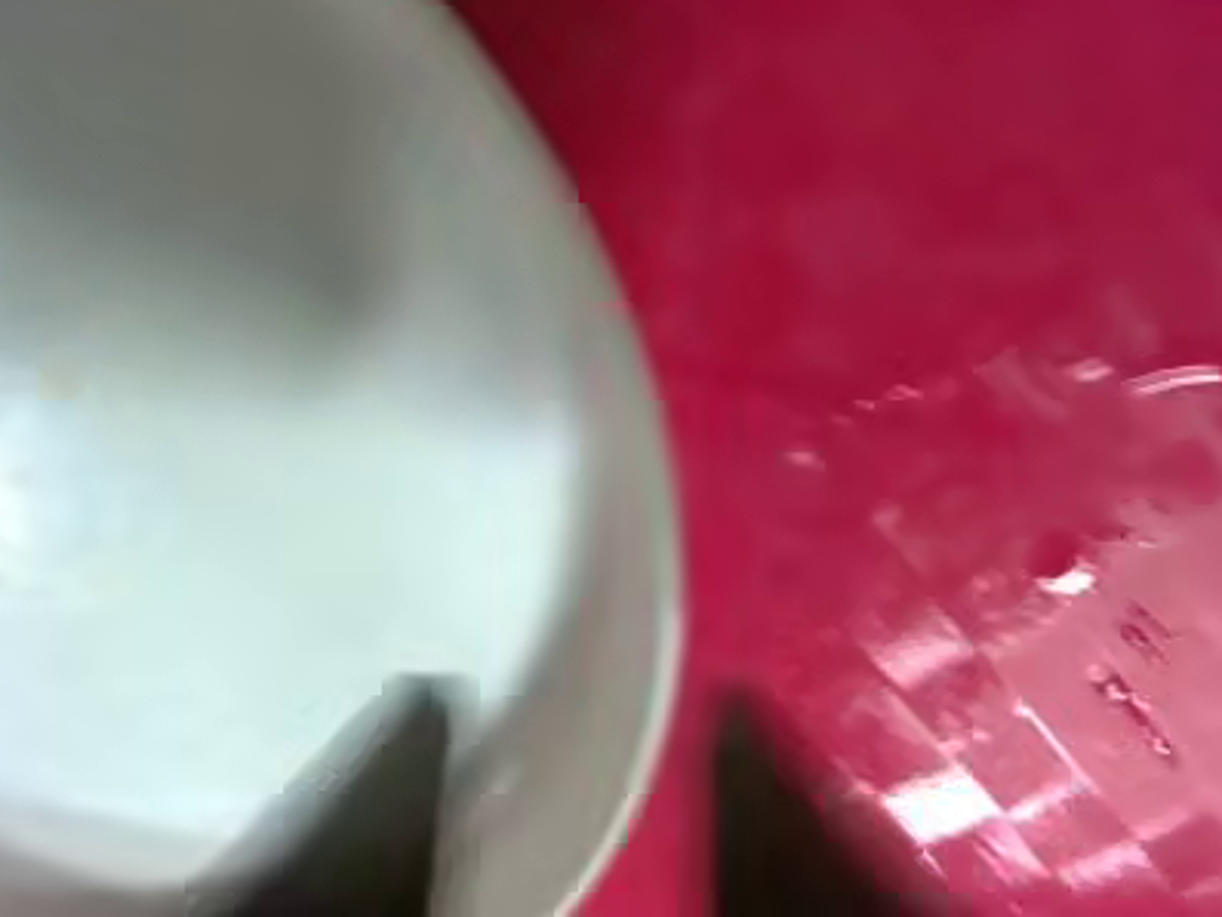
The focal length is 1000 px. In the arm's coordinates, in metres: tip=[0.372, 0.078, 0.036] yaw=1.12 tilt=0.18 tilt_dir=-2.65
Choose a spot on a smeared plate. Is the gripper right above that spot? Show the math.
Smeared plate: pixel (56, 426)
Spot straight below the gripper: (603, 571)
Error right in the picture ≈ -0.067 m
Error up in the picture ≈ 0.017 m
Picture right, in the arm's axes = (cos(yaw), sin(yaw)) = (cos(1.12), sin(1.12)) = (0.436, 0.900)
Picture up, in the arm's axes = (-sin(yaw), cos(yaw)) = (-0.900, 0.436)
Move = error right · picture right + error up · picture up = -0.067 · (0.436, 0.900) + 0.017 · (-0.900, 0.436) = (-0.045, -0.053) m
Goal = tip + move = (0.372, 0.078) + (-0.045, -0.053) = (0.327, 0.025) m
Length of the move = √((-0.045)² + (-0.053)²) = 0.070 m
Lined up (within 0.02 m)? 0.070 ≥ 0.02, so no
